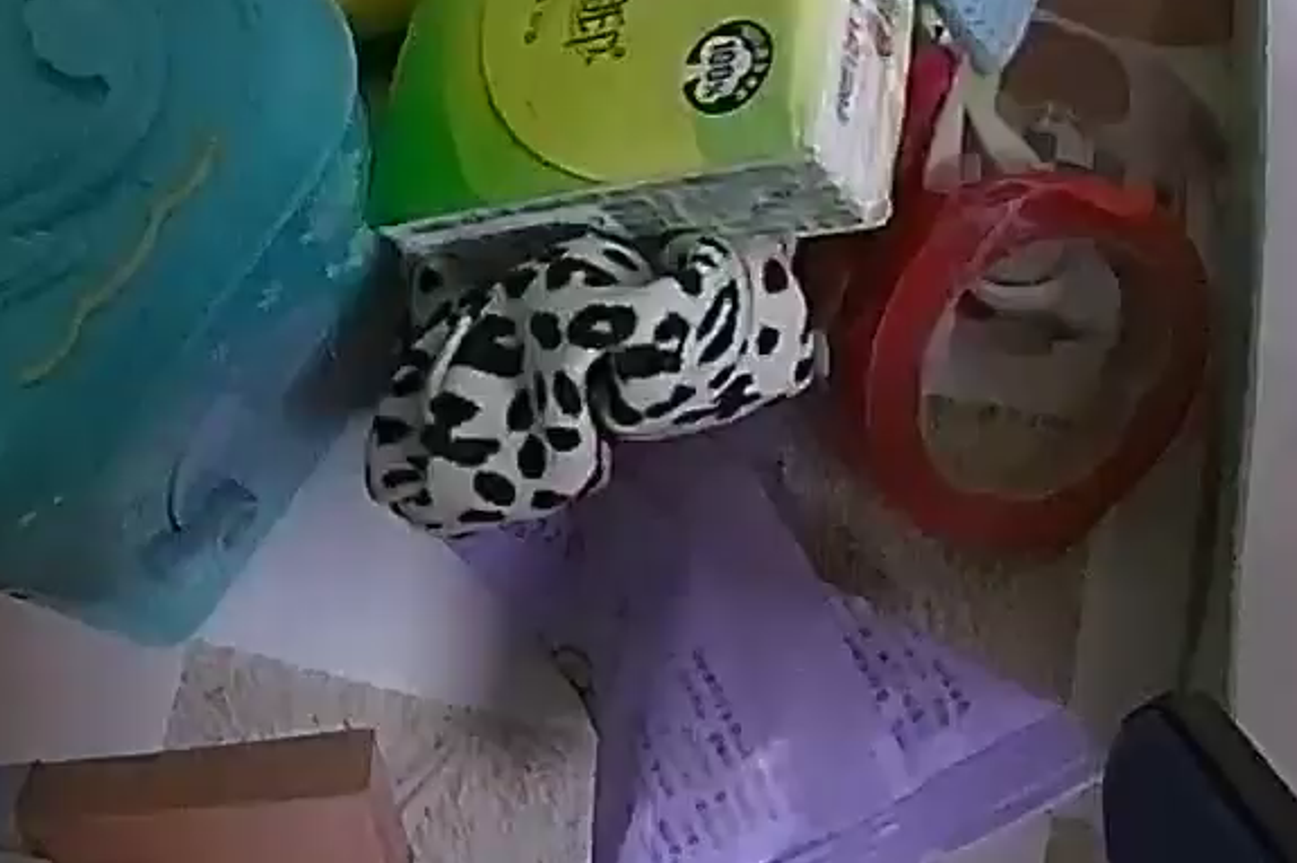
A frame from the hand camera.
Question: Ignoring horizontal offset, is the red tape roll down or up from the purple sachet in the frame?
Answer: up

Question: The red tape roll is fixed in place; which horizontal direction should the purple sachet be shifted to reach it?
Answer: right

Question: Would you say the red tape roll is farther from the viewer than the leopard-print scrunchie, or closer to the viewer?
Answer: farther

